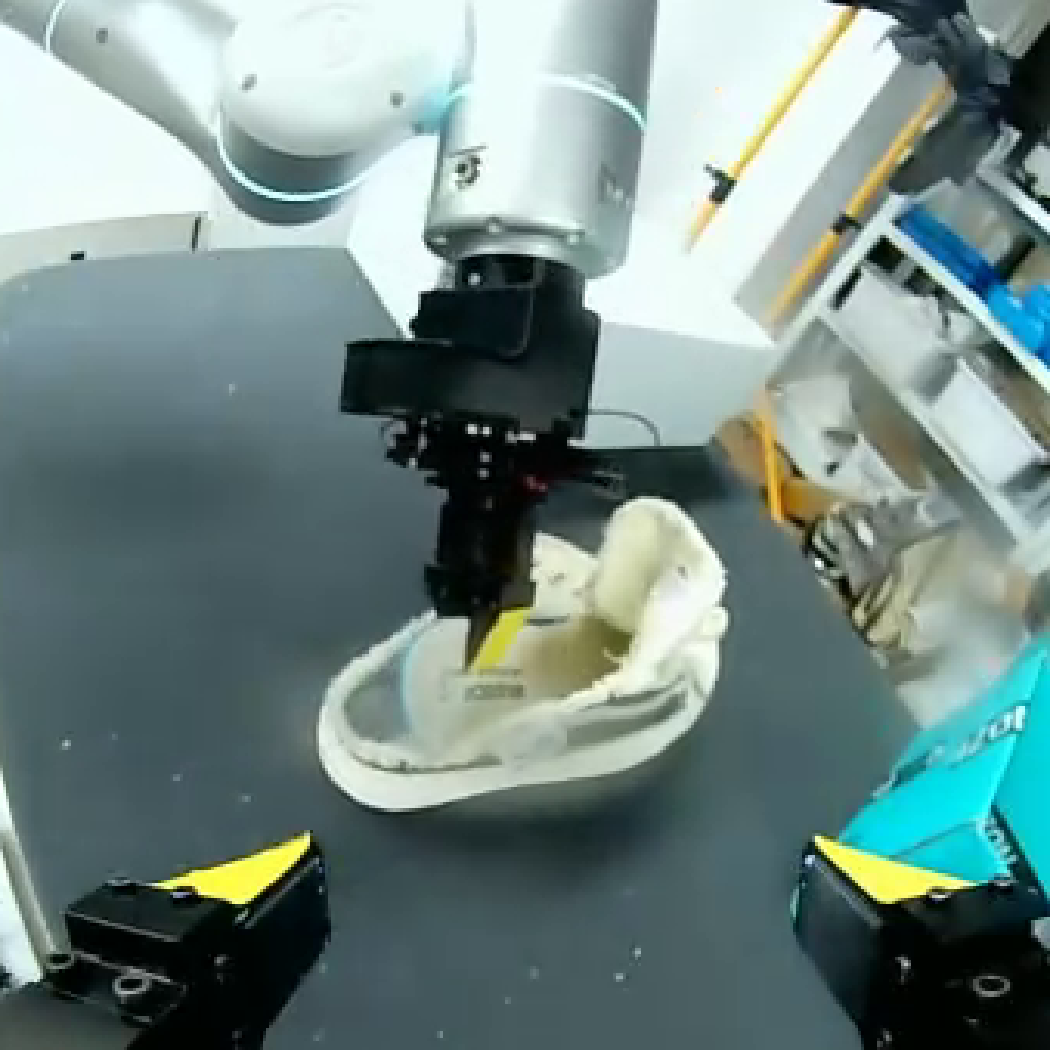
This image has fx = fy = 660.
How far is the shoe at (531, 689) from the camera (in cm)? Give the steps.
Physical size: about 22.3 cm
Edges: (360, 805), (720, 563)
Size in the image = sqrt((720 - 360)^2 + (805 - 563)^2) = 434 px
Distance = focal length * physical size / size in the image = 660 * 22.3 / 434 = 33.9 cm
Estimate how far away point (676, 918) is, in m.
0.357
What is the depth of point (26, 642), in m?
0.266
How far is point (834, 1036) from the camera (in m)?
0.348
